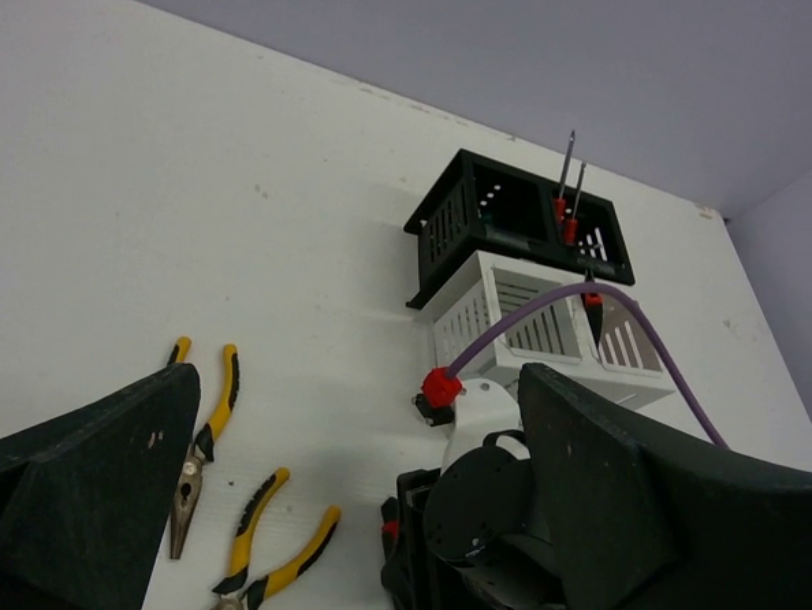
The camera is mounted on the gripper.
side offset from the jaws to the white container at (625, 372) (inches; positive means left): -8
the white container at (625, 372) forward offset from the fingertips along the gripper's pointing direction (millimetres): 159
